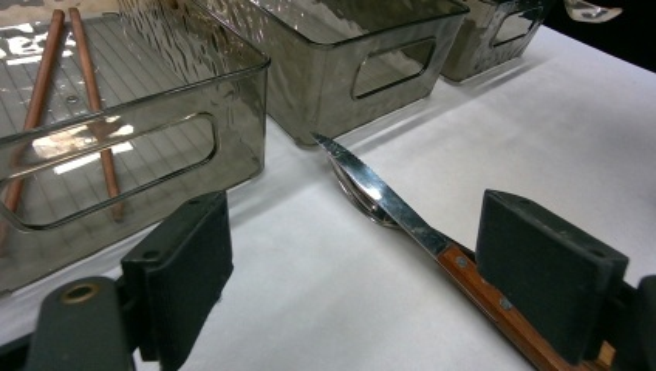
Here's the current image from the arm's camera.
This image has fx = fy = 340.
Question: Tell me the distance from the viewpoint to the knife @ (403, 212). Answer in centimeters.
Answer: The knife @ (403, 212) is at a depth of 19.0cm.

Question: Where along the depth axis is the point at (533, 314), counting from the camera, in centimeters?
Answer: The point at (533, 314) appears at a camera distance of 7.7cm.

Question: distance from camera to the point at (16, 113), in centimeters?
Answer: The point at (16, 113) sits 21.8cm from the camera.

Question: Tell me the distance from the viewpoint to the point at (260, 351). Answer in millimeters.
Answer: The camera is separated from the point at (260, 351) by 147mm.

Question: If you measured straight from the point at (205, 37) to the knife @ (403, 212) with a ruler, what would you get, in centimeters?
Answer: Straight-line distance, the point at (205, 37) to the knife @ (403, 212): 16.0cm.

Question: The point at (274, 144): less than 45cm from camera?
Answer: Yes

